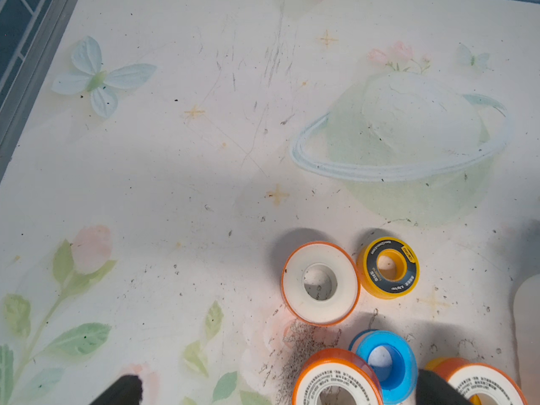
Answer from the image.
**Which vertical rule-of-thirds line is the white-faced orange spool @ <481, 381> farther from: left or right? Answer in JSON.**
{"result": "left"}

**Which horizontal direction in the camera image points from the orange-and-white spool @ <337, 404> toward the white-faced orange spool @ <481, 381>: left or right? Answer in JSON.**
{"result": "right"}

